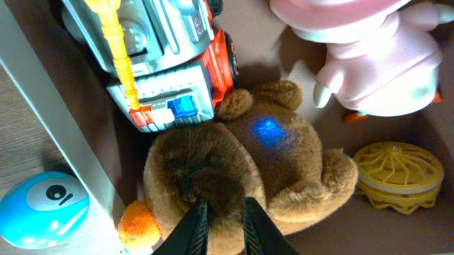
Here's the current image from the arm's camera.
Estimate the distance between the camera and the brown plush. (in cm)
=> 11.1 centimetres.
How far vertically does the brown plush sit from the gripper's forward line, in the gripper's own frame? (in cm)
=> Up by 1.1 centimetres.
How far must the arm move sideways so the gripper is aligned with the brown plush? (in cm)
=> Right by 1.2 centimetres.
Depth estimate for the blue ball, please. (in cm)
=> 16.8 centimetres.
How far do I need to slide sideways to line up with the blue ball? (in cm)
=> Left by 13.4 centimetres.
